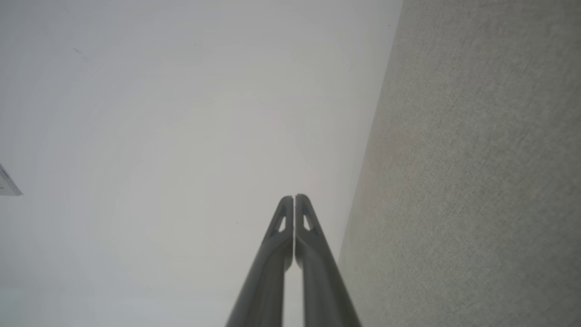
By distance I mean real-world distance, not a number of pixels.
(1) Distance between point (457, 60) and point (140, 55) please
Solution: About 21.5 in.
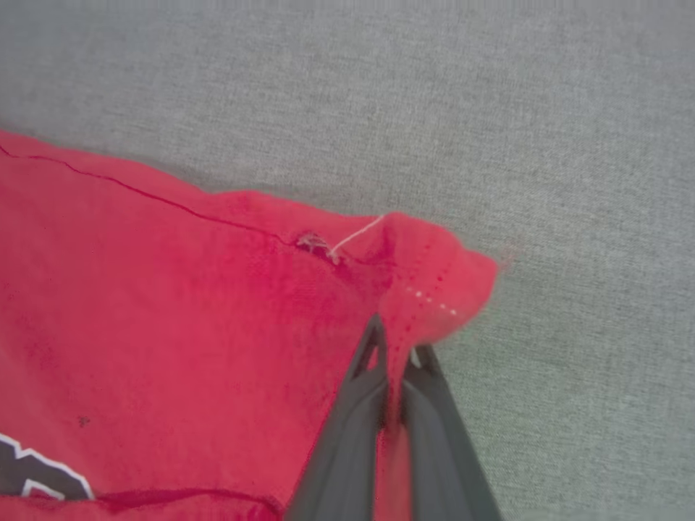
(2) Distance between point (48, 238) and point (271, 54) please
Solution: About 5.5 in.
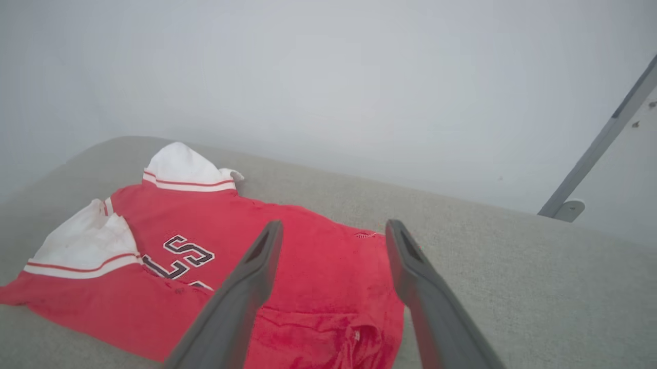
(3) Distance between point (96, 188) and point (138, 343) please
Solution: About 12.4 in.
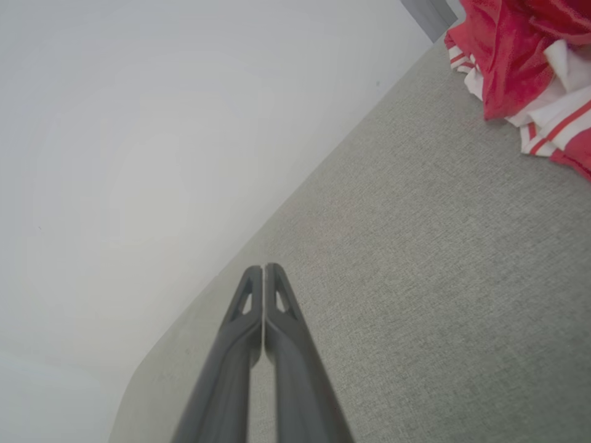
(4) Distance between point (545, 321) and point (513, 76) please
Solution: About 6.1 in.
